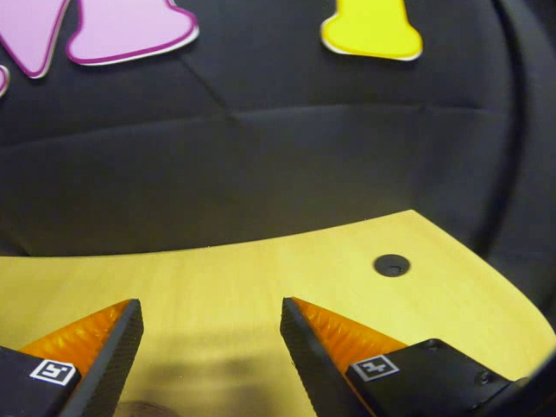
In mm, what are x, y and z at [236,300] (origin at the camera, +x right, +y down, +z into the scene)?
(-46, 129, 326)

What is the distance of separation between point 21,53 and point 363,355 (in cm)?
42.6

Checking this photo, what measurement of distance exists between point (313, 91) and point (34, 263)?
1.802 ft

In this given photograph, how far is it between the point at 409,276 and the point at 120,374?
0.36 m

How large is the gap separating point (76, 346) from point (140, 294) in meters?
0.27

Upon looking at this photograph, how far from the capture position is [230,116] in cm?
30.9

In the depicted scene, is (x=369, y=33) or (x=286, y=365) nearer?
(x=286, y=365)

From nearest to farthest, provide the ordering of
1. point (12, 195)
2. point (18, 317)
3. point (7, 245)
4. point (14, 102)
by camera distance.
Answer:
point (14, 102) < point (18, 317) < point (12, 195) < point (7, 245)

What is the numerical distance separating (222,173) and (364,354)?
0.30 metres

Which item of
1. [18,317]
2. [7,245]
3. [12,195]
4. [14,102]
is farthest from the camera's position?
[7,245]

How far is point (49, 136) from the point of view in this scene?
246 mm

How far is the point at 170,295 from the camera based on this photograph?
1.076 feet

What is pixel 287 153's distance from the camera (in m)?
0.36

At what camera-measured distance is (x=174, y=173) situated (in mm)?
334

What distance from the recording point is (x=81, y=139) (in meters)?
0.26

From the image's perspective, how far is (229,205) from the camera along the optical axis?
0.39 metres

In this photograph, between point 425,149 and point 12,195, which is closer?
point 12,195

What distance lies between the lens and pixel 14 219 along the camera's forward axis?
29.7cm

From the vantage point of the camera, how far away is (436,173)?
17.86 inches

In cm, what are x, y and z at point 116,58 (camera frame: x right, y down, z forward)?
(-16.5, -18.7, 22.3)

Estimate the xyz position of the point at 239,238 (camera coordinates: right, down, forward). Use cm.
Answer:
(-5.9, 5.5, 43.6)

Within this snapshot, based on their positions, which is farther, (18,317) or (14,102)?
(18,317)

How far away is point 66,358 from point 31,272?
0.42 metres
